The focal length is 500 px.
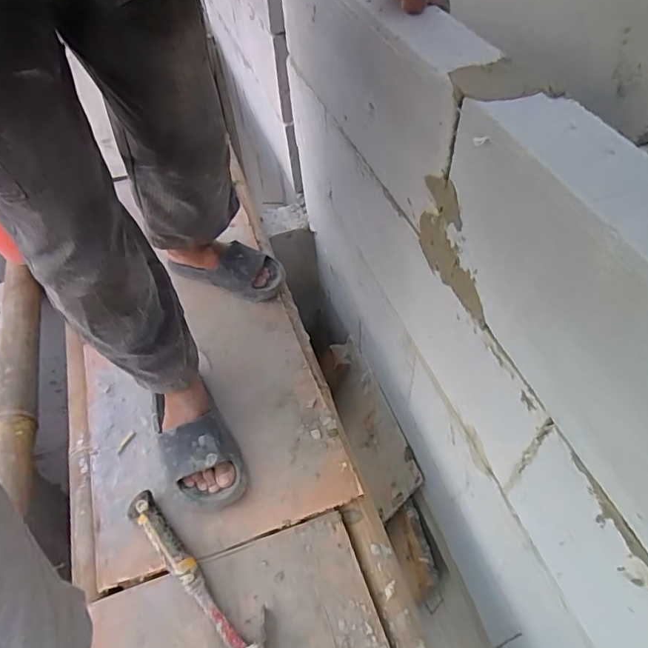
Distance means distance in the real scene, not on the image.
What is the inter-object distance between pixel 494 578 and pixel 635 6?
29.38 inches

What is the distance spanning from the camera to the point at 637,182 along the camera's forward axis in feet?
1.143

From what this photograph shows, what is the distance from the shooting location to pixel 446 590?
1.090m

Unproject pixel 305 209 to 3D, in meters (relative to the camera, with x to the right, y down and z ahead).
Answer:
(-0.050, -0.306, 1.315)

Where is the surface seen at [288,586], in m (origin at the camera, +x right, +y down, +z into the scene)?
(-0.048, 0.351, 0.685)

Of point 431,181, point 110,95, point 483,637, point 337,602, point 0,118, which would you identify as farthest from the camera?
point 483,637

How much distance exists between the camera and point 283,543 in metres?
0.719

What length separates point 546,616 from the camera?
615 mm

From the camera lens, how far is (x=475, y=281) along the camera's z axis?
0.516 meters

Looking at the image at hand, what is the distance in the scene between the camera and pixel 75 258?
0.486 metres

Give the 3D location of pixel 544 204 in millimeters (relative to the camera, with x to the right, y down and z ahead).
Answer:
(167, -91, 377)

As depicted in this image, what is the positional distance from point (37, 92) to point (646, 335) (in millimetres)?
494

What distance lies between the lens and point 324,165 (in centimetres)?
95.1

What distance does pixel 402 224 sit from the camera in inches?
26.11

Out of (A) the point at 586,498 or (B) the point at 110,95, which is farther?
(B) the point at 110,95

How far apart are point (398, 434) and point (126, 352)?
0.594 metres

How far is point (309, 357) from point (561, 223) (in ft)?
2.049

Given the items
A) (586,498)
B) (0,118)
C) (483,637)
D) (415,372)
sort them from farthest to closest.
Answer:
(483,637) > (415,372) > (586,498) > (0,118)

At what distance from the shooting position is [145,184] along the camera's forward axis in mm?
754

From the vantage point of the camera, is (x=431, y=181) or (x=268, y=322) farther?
(x=268, y=322)

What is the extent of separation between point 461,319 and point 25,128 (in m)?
0.467

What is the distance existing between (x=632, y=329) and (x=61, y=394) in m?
1.376

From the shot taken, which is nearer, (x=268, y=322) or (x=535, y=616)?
(x=535, y=616)
